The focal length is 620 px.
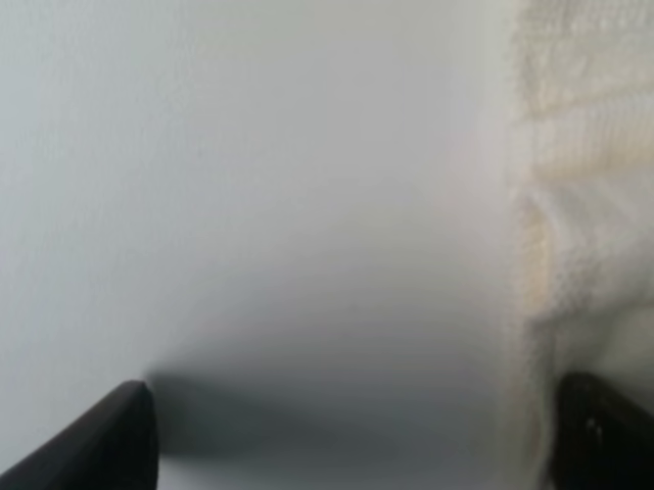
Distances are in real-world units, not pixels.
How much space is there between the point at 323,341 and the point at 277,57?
4.8cm

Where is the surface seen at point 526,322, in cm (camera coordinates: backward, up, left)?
(-10.7, -1.4, -3.4)

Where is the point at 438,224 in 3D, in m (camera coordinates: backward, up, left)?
(-0.102, 0.003, -0.019)

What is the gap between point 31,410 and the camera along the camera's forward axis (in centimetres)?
11.2

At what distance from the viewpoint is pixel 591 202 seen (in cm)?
10.0

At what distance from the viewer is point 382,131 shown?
3.85 inches

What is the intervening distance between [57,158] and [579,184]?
83mm

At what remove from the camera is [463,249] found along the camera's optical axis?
10.4 cm

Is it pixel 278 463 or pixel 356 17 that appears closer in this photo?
pixel 356 17

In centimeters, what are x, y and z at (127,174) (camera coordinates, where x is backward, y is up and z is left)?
(-9.9, 1.1, 3.1)

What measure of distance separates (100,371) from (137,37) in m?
0.06

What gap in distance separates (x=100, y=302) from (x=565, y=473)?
3.30 inches

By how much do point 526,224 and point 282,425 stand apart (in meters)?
0.06

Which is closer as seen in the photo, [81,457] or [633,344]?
[81,457]

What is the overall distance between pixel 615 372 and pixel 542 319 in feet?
0.06

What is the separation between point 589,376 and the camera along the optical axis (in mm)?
105

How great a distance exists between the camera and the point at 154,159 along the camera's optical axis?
0.10 m

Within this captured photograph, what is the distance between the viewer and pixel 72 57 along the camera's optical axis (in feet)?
0.31

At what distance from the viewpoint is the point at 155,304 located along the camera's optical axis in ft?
0.35

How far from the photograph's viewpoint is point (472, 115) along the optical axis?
9.7 cm
